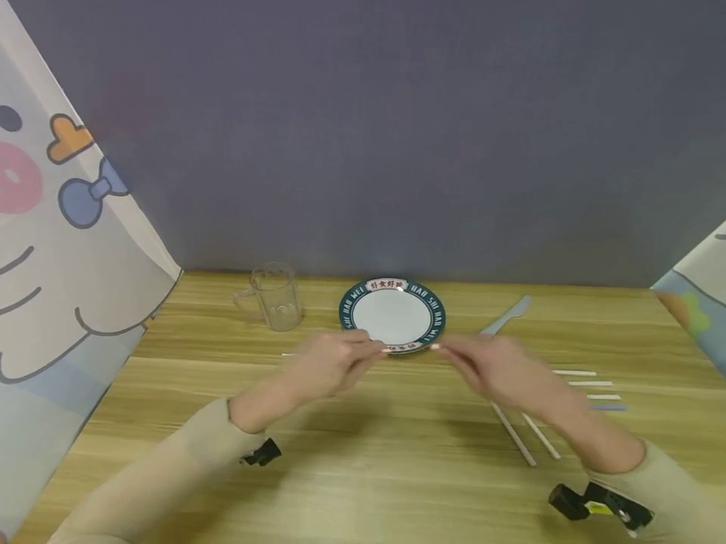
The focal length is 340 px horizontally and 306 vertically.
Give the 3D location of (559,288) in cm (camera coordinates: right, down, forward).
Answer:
(41.3, 3.9, 74.7)

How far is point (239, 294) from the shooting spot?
573 mm

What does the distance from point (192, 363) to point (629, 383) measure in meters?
0.71

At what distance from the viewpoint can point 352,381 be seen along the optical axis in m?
0.38

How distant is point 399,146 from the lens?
74.1cm

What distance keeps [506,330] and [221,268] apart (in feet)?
1.99

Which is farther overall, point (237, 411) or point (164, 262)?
point (164, 262)

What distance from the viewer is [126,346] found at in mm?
593

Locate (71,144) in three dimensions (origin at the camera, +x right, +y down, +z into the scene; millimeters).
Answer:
(-397, -193, 442)

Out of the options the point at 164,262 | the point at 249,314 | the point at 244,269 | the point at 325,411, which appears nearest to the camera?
the point at 325,411

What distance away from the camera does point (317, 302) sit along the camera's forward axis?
69.0cm

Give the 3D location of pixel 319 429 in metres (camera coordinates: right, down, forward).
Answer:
(-0.064, 0.253, 0.489)

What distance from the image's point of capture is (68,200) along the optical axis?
441mm

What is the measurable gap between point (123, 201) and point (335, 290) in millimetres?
418

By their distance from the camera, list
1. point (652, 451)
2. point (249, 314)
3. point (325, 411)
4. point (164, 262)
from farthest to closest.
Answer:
point (164, 262), point (249, 314), point (325, 411), point (652, 451)

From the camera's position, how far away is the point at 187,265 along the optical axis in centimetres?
74.1

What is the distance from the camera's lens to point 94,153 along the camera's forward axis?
1.593ft

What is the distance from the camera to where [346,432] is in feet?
1.61

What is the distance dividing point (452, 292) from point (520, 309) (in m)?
0.13

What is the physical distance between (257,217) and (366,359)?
18.29 inches

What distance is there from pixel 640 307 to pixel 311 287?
2.123 ft

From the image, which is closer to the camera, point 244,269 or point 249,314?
point 249,314
